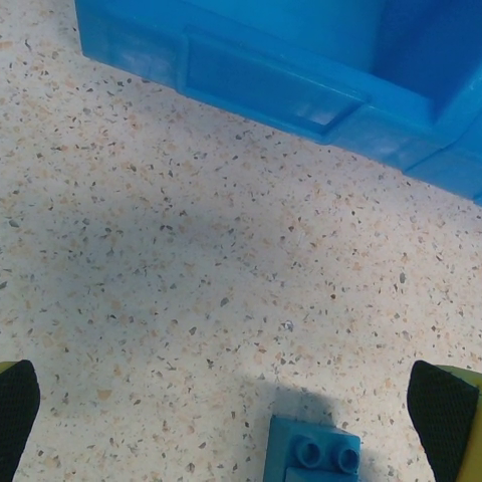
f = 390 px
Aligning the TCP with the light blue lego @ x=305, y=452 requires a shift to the right.
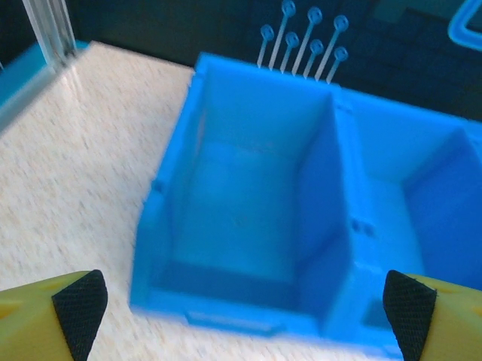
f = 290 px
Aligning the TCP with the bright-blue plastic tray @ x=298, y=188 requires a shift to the right.
